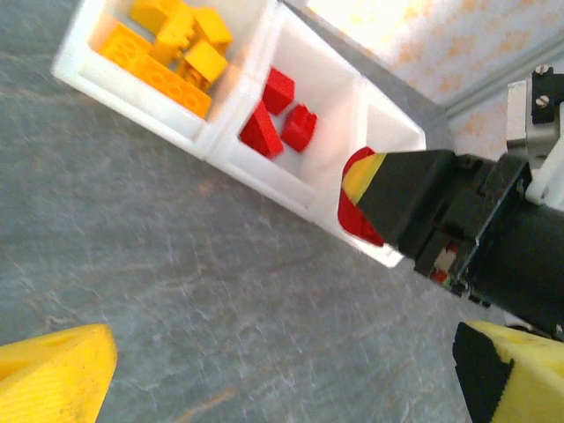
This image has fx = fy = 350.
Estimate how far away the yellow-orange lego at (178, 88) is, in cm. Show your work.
True size ≈ 7.1 cm
Endpoints: (135, 61), (208, 108)
Apparent size = √((208 − 135)² + (108 − 61)²) = 87 px
Distance = focal length × true size / apparent size = 350 × 7.1 / 87 = 28.6 cm
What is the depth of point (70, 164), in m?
0.25
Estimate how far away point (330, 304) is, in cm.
35.2
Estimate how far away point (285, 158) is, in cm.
38.5
